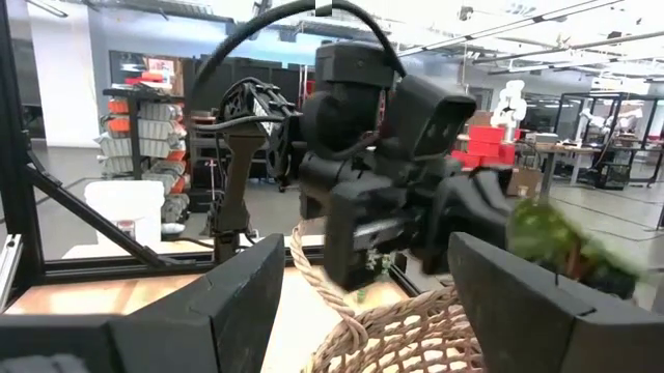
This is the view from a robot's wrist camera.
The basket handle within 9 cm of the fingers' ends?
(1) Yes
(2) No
(2)
